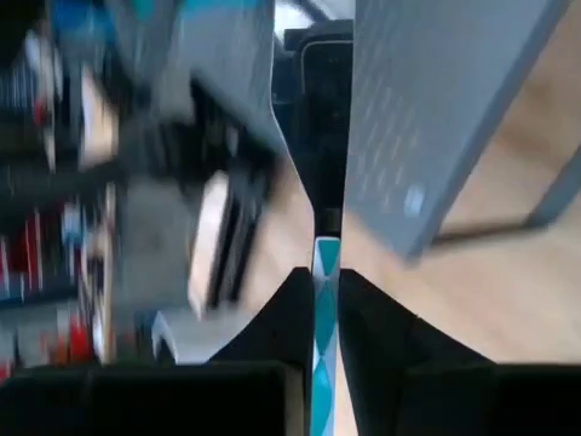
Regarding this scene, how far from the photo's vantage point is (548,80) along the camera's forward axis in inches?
10.30

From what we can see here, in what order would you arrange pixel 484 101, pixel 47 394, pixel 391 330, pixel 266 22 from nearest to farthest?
pixel 47 394
pixel 391 330
pixel 484 101
pixel 266 22

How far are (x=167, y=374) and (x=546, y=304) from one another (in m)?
0.31

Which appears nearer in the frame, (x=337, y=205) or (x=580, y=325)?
(x=337, y=205)

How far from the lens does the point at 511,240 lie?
0.29 meters

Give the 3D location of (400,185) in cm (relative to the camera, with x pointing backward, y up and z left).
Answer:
(-17.6, 1.4, -4.9)

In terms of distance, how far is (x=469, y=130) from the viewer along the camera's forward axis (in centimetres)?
15.1

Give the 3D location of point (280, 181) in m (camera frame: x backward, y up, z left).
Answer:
(-0.531, 0.050, 0.014)

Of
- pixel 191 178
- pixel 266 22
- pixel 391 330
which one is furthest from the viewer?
pixel 191 178

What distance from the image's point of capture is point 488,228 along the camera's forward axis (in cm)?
30.3

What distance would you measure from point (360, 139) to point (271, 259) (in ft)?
1.28

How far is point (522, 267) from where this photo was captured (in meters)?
0.28

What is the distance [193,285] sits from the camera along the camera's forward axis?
0.82m

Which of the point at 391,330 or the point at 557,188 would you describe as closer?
the point at 391,330

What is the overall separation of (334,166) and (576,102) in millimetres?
238

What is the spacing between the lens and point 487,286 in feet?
1.01

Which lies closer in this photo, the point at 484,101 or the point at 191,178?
the point at 484,101

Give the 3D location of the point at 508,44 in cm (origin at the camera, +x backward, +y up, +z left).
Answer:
(-13.7, 6.1, -7.7)

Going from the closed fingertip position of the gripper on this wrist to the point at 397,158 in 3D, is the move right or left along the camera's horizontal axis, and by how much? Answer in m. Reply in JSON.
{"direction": "right", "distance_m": 0.038}

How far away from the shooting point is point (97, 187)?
18.95 inches

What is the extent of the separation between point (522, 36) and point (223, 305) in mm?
616

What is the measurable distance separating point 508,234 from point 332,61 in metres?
0.26

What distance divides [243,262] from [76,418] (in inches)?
23.28

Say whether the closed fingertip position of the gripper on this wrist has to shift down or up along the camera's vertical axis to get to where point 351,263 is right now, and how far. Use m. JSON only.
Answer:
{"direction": "down", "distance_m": 0.030}

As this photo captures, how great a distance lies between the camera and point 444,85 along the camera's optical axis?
0.16 metres

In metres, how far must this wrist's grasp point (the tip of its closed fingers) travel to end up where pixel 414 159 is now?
0.09

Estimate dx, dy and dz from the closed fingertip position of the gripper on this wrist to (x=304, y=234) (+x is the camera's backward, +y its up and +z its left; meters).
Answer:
(-0.386, -0.001, -0.007)
